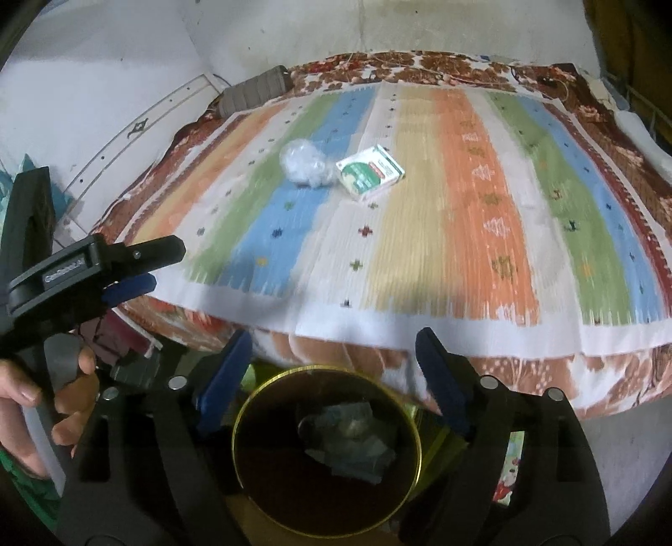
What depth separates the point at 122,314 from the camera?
25.33 inches

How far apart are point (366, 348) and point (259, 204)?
335 millimetres

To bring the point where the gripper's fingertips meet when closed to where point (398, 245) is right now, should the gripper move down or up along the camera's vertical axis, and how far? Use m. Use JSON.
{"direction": "up", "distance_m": 0.063}

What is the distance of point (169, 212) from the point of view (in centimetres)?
56.2

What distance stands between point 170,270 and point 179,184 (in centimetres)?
38.7

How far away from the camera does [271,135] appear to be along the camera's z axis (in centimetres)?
68.0

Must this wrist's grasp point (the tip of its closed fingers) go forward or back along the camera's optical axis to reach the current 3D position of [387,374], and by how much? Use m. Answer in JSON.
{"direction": "forward", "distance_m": 0.146}

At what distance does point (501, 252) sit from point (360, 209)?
0.217 metres

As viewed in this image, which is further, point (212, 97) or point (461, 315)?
point (212, 97)

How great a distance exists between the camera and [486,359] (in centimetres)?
22.5

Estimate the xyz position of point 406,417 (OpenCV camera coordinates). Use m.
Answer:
(0.084, 0.173, 0.250)

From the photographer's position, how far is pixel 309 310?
307mm

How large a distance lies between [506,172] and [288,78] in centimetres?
108.3

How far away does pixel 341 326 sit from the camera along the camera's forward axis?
28.8cm

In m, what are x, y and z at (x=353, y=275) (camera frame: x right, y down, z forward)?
(0.025, 0.012, 0.317)

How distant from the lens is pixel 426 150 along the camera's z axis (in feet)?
1.476

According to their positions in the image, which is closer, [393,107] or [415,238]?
[415,238]

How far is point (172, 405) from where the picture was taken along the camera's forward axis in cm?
6.0

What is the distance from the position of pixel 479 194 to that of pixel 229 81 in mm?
1569

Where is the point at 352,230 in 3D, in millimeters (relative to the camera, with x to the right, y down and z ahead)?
(27, -50, 365)

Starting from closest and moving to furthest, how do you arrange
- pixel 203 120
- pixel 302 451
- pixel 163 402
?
pixel 163 402, pixel 302 451, pixel 203 120

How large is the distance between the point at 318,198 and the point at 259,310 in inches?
8.57

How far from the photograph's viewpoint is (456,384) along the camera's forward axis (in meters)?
0.073

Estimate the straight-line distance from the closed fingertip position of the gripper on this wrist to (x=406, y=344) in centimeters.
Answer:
15.8

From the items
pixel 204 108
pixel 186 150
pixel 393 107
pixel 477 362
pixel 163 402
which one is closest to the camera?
pixel 163 402

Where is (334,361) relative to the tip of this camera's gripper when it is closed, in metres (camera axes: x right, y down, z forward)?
(0.000, 0.080, 0.171)

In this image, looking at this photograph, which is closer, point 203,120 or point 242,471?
point 242,471
